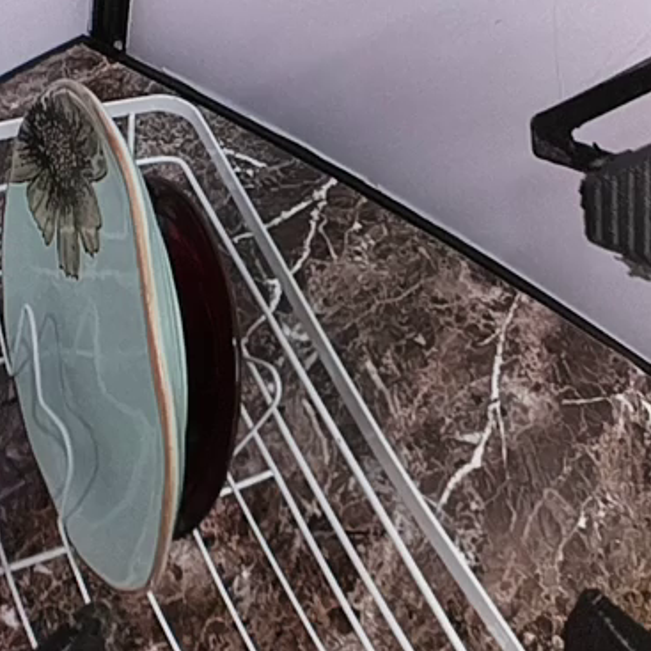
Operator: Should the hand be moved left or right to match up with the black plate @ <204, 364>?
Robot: left
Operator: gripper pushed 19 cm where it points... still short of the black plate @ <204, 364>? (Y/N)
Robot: N
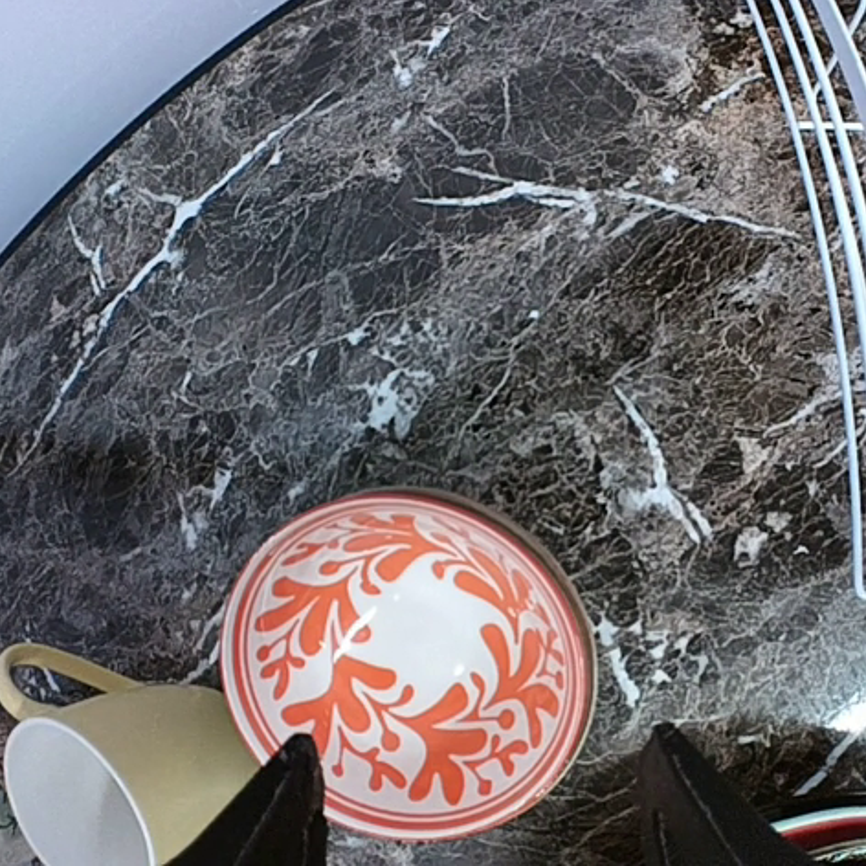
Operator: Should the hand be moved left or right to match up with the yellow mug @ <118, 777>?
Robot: left
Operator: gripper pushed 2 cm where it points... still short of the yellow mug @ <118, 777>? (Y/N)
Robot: Y
